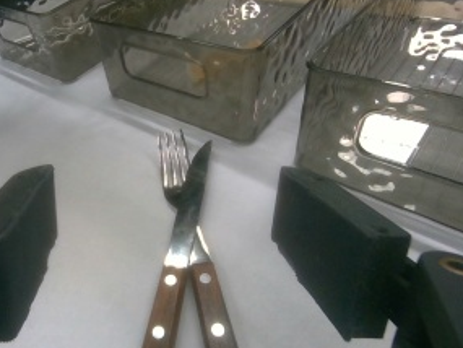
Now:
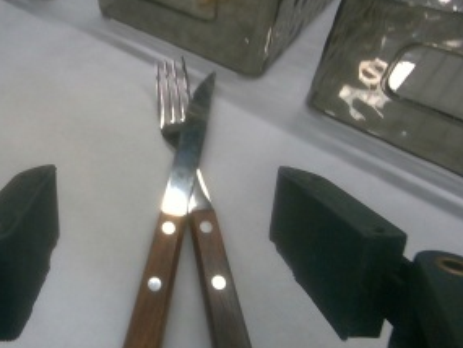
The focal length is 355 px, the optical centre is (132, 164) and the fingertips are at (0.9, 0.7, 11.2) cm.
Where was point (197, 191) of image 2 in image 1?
[197, 246]
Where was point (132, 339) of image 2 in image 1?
out of view
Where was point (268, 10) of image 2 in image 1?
[251, 87]
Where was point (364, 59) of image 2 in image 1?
[337, 123]
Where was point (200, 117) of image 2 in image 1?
[199, 180]
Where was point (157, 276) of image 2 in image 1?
[161, 325]
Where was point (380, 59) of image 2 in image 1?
[350, 123]
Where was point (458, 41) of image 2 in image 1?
[411, 105]
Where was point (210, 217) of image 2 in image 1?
[209, 269]
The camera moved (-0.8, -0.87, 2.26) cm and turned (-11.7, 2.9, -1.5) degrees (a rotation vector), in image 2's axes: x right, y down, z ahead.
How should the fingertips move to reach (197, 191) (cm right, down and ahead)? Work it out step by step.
Same point in image 1: (197, 246)
Lens distortion: small
Without the rotation = (197, 246) rotated by (11.7, -2.9, 1.5) degrees = (176, 173)
Shift in x = 176 - 197 = -21 px
Pixels from centre = 176 - 132 = 44 px
Depth = (focal length * move right - pixels from centre * move ahead) / shift = (355 * (-0.8) - 44 * 2.26) / (-21) = (-284 - 99.44) / (-21) = -383.44 / (-21) = 18.3 cm
Right of the camera = (x - centre x) * depth / focal length = (197 - 132) * 18.3 / 355 = 3.4 cm
Down from the camera = (y - centre y) * depth / focal length = (191 - 164) * 18.3 / 355 = 1.4 cm
From the fingertips = (right, down, depth) - fingertips = (3.4, 1.4, 18.3) - (0.9, 0.7, 11.2) = (2.5, 0.7, 7.1) cm
Between the fingers? no
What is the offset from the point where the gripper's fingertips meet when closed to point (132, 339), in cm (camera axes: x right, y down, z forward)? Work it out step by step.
Same point in image 1: out of view, so can't triangulate
Depth by eye: about 14.3 cm
Right of the camera = (x - centre x) * depth / focal length = (132 - 132) * 14.3 / 355 = 0.0 cm
Down from the camera = (y - centre y) * depth / focal length = (339 - 164) * 14.3 / 355 = 7.0 cm
From the fingertips = (right, down, depth) - fingertips = (0.0, 7.0, 14.3) - (0.9, 0.7, 11.2) = (-0.9, 6.3, 3.1) cm
Between the fingers? no
